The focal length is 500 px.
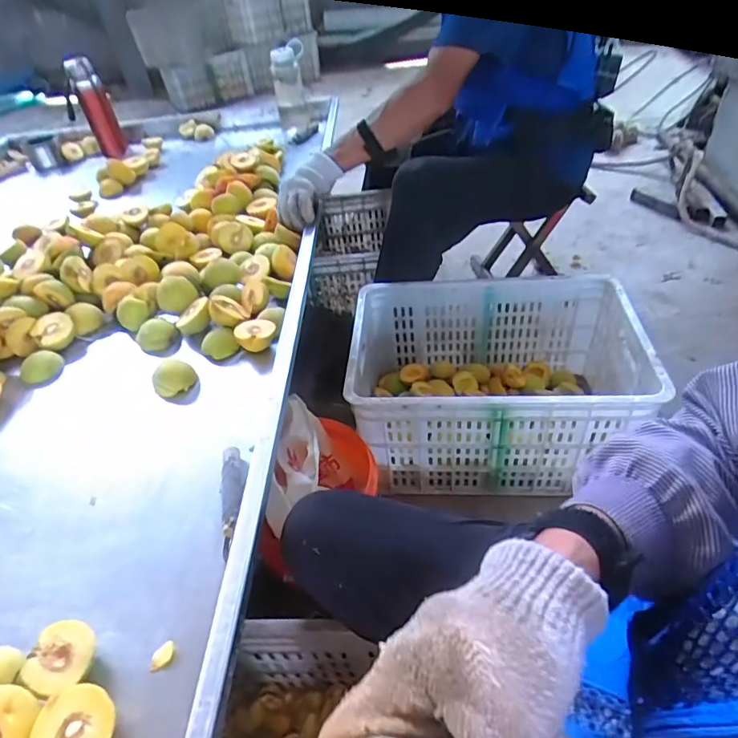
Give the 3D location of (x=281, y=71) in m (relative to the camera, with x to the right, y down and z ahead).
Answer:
(-0.214, -0.726, 1.223)

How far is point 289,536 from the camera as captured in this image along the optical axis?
1.568 feet

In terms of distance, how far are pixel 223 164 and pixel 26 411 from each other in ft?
2.232

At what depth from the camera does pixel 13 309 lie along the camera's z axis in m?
0.782

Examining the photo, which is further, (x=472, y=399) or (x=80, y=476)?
(x=472, y=399)

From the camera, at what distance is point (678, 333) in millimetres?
1246

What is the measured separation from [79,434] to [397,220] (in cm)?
76.4

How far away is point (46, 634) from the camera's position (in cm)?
45.0

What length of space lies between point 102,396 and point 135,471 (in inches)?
6.31

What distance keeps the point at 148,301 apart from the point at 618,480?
2.464 feet

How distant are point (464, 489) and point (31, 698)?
29.02 inches

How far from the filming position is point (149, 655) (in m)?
0.463

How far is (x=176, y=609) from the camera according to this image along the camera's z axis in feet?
1.607

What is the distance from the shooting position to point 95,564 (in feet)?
1.746

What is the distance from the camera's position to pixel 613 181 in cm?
174.1

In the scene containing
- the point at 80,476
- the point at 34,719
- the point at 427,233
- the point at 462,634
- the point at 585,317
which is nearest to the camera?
the point at 462,634

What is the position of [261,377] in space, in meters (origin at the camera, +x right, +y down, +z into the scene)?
(-0.152, 0.012, 0.711)

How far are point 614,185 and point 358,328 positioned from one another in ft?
4.145

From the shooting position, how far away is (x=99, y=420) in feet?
2.243

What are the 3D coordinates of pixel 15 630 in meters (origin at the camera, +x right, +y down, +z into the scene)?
(-0.344, 0.255, 0.487)

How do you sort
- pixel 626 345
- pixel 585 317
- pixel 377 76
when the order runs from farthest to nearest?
pixel 377 76
pixel 585 317
pixel 626 345

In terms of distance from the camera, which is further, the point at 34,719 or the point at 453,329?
the point at 453,329

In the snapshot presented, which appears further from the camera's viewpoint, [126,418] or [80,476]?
[126,418]
